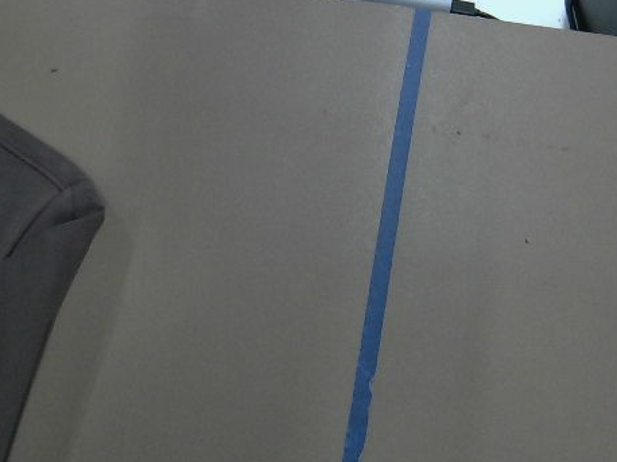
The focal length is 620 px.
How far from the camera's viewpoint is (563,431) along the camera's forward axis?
0.329m

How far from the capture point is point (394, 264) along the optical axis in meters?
0.347

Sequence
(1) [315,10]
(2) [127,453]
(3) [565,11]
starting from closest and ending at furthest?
(2) [127,453]
(1) [315,10]
(3) [565,11]

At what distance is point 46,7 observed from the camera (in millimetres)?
381

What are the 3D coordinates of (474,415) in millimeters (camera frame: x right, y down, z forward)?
(85, 94, 329)

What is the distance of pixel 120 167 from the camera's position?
357 millimetres

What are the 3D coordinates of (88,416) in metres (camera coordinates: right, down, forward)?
(-0.115, 0.097, 0.323)

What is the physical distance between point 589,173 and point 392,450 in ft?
0.622

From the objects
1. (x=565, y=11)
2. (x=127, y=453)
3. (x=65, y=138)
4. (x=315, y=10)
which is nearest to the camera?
(x=127, y=453)

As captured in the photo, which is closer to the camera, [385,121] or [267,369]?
[267,369]

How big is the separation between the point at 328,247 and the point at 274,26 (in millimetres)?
143

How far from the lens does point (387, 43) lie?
14.96 inches

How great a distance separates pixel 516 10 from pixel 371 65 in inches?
7.60

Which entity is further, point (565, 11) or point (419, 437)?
point (565, 11)

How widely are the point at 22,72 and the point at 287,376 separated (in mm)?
243

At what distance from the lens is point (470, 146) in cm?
36.5

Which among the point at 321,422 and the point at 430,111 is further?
the point at 430,111

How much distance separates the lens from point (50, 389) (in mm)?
326

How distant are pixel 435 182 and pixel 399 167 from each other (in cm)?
2.2

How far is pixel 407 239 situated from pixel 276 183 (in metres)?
0.080

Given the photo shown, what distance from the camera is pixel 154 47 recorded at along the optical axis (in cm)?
37.6

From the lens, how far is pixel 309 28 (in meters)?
0.381

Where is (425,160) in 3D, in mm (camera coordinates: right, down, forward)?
(67, -40, 362)
